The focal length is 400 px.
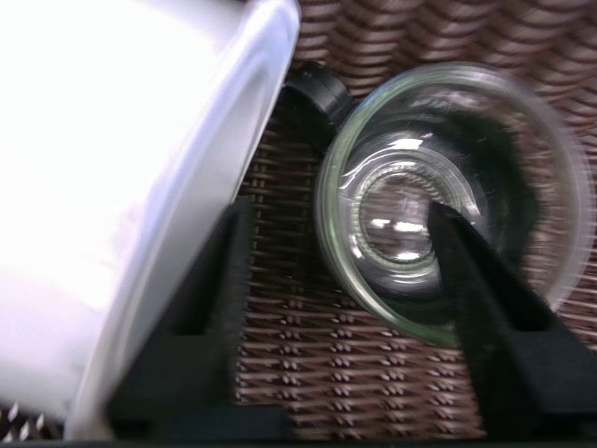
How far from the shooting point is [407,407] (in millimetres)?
168

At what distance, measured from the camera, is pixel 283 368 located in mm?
167

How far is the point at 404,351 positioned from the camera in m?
0.171

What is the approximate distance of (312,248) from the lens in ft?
0.565

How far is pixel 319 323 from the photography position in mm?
170

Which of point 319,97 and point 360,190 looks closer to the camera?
point 319,97

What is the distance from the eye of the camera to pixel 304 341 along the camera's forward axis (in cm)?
16.8

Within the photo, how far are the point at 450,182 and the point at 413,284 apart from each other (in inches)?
1.88

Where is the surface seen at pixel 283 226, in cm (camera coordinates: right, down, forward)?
(-0.6, 0.1, 17.2)

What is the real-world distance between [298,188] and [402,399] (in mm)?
100

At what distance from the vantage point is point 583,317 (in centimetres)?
17.7

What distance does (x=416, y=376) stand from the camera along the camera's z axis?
17.0 cm

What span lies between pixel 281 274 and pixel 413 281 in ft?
0.182

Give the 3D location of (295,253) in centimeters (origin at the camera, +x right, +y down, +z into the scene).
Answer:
(-0.1, 1.3, 17.2)

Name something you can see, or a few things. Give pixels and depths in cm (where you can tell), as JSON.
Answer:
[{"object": "white roll", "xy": [65, 186]}, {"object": "woven floor", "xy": [346, 373], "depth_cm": 16.8}, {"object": "clear glass cup", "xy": [395, 186]}]

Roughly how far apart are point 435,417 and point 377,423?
2.6 cm
